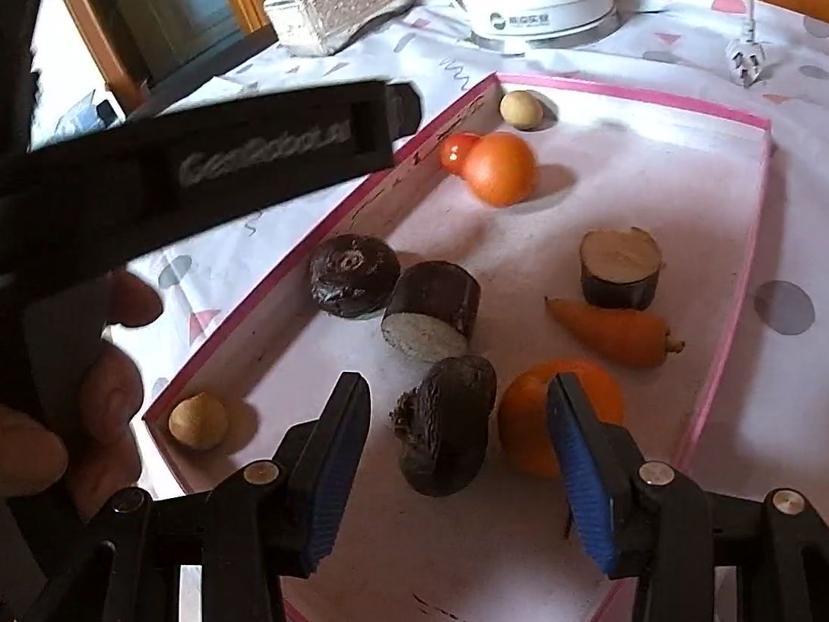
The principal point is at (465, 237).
<question>Where is the carrot located with respect to the camera? Answer as x, y, z in m, with axes x right, y down, z forward.</question>
<answer>(0.064, 0.029, 0.157)</answer>
